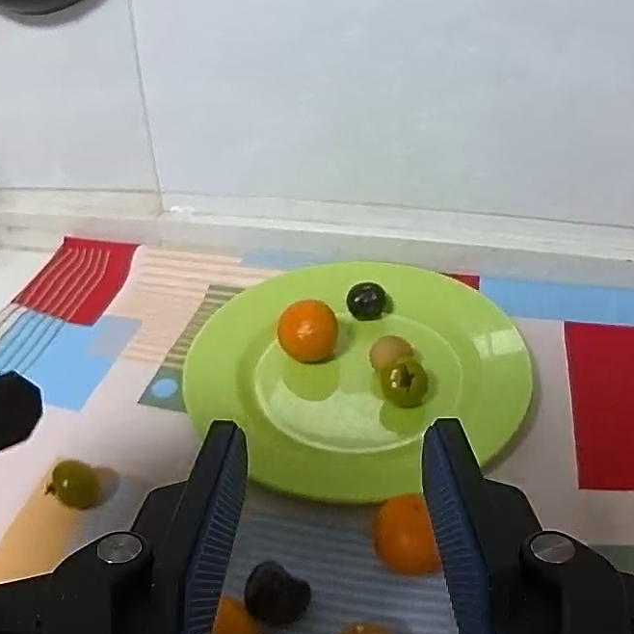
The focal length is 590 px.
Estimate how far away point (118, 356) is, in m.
0.410
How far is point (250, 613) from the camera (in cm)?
23.4
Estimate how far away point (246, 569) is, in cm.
26.8
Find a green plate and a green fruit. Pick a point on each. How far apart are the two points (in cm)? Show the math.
Green plate: at (323, 437), depth ≈ 33.8 cm
Green fruit: at (76, 486), depth ≈ 28.9 cm
Offset across the image ≈ 13.6 cm
Depth offset = 33.8 - 28.9 = 4.9 cm
Total distance = sqrt(offset across the image^2 + depth offset^2) = sqrt(13.6^2 + 4.9^2) = 14.5 cm
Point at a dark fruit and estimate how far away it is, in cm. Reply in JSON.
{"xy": [275, 598], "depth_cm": 23.3}
